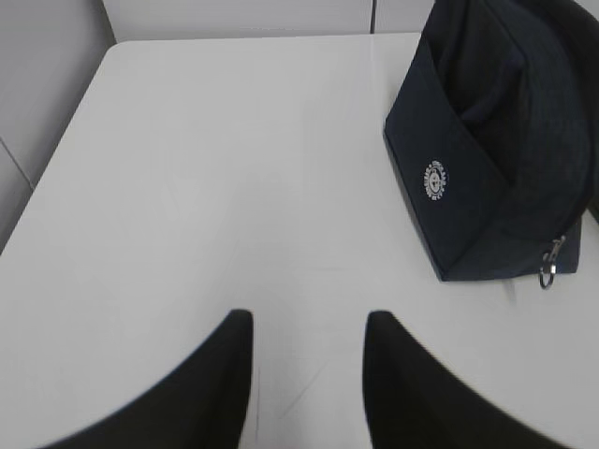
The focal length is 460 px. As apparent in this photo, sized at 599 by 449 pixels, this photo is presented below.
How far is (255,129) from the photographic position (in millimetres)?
459

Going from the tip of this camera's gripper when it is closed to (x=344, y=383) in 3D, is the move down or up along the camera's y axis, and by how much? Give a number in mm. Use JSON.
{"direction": "down", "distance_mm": 75}

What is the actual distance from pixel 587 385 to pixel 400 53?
0.391m

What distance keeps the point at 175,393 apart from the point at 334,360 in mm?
241

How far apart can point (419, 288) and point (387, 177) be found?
0.115m

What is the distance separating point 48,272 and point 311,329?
204mm

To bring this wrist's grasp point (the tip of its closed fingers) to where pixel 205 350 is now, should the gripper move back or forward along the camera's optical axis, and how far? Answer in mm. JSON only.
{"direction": "back", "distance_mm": 28}

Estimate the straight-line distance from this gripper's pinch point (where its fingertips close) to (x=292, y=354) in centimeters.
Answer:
19.6

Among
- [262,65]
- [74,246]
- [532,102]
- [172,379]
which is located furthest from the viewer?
[262,65]

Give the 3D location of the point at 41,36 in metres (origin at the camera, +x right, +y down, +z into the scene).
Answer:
(-0.268, -0.180, 0.484)

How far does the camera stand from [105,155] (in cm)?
43.8

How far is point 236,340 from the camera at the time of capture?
0.096 metres

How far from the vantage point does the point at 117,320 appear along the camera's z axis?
32.4 cm

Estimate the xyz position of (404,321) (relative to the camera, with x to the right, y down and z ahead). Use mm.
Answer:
(73, 78, 321)

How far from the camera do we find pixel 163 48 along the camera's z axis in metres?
0.561

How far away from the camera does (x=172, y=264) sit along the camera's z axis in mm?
355

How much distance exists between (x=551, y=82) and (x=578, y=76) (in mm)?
13

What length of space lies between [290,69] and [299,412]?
0.372m

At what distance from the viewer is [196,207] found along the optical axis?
0.393 metres

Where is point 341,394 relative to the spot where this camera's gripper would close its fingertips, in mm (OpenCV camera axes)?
(23, 80, 169)

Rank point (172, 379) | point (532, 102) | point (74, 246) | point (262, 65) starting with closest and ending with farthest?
1. point (172, 379)
2. point (532, 102)
3. point (74, 246)
4. point (262, 65)

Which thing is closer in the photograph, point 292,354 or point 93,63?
point 292,354

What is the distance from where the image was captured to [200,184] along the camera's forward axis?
41.1 centimetres

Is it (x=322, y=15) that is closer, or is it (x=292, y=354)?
(x=292, y=354)

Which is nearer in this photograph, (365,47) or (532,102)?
(532,102)

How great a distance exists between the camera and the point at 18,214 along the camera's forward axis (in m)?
0.435

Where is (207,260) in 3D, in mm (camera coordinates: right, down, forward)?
(-71, 40, 356)
